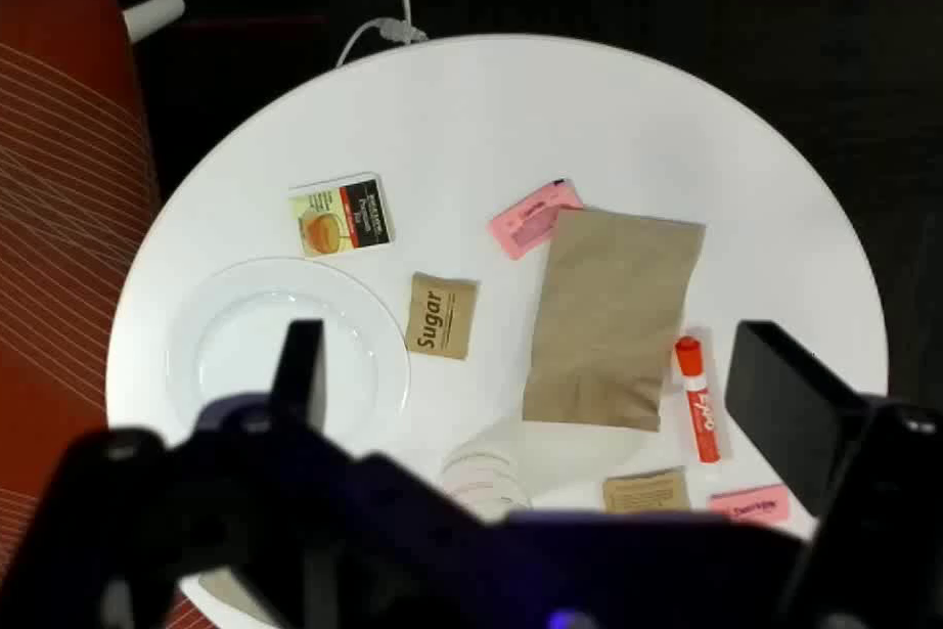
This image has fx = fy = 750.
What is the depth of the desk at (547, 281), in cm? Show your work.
Physical span ~ 54.5 cm
Edge pixels: (176, 190), (887, 365)
Span in pixels = sqrt((887 - 176)**2 + (365 - 190)**2) = 732 px
Depth = focal length * physical span / span in pixels = 750 * 54.5 / 732 = 55.8 cm
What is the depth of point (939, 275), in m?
1.331
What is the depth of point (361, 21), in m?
1.227
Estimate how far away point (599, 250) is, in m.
0.532
